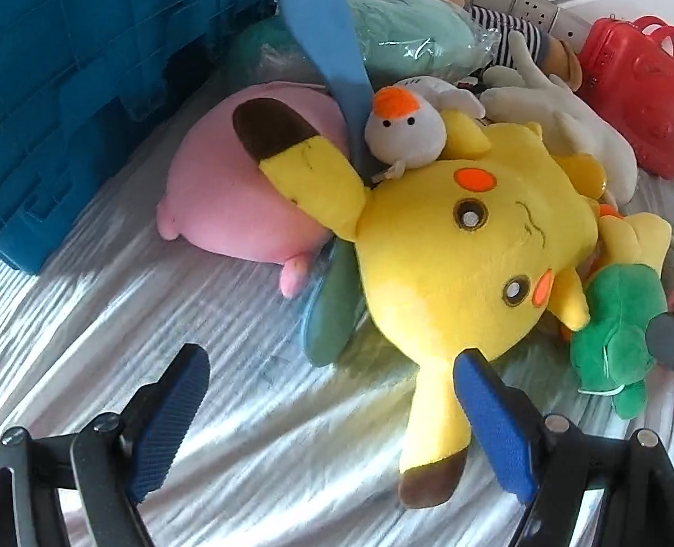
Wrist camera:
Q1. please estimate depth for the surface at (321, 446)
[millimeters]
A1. About 224 mm

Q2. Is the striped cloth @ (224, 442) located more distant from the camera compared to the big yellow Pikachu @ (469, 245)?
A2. Yes

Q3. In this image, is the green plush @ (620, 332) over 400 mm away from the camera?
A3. No

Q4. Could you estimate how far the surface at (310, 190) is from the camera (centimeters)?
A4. About 18.5 cm

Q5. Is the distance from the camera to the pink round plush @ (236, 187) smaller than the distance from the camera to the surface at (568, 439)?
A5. No

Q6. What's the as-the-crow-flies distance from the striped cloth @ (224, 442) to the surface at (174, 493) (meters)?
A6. About 0.054 m

